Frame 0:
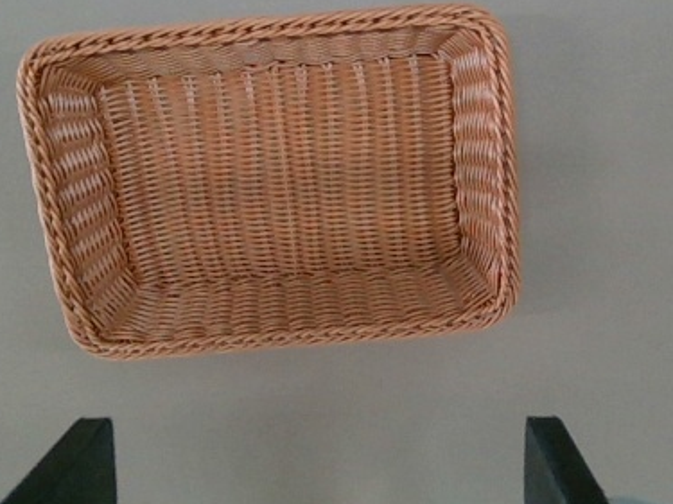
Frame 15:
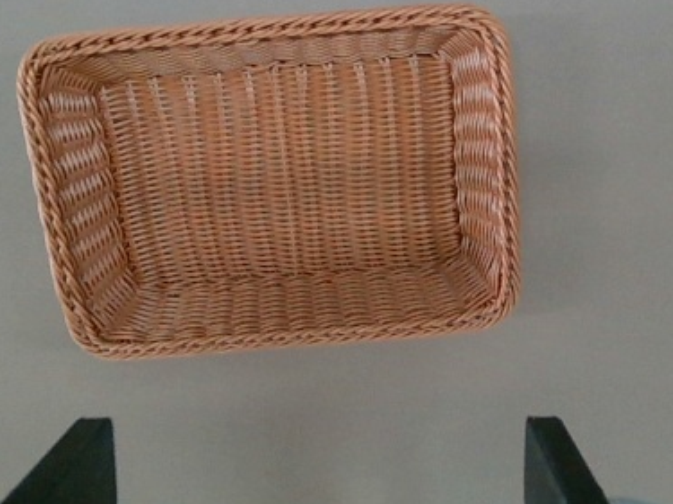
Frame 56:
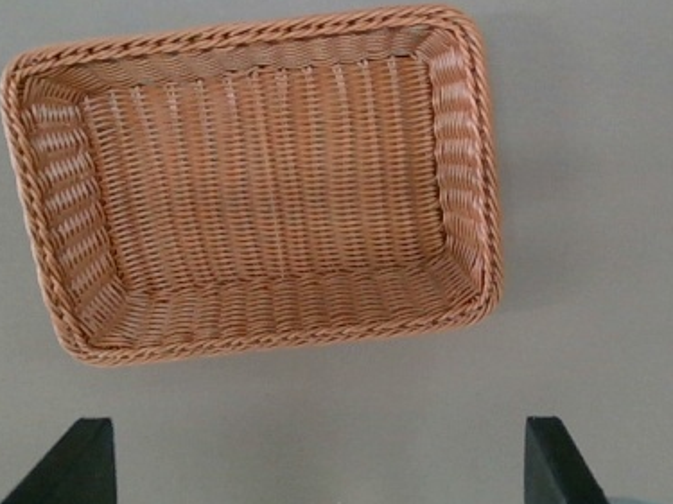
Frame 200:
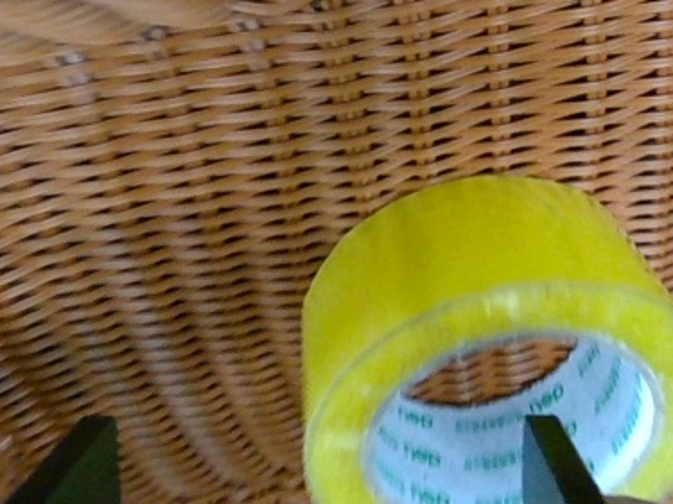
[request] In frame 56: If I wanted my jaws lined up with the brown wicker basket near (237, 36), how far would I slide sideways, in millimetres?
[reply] 80 millimeters to the left, roughly.
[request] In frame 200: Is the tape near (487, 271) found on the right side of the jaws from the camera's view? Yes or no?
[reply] Yes
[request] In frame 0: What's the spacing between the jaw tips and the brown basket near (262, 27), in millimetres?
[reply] 355 millimeters.
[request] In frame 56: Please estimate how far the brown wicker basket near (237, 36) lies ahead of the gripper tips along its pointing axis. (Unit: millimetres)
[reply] About 332 millimeters, forward only.
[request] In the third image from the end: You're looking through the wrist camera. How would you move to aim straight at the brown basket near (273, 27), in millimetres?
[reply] 54 millimeters to the left and 131 millimeters up in the tool frame.
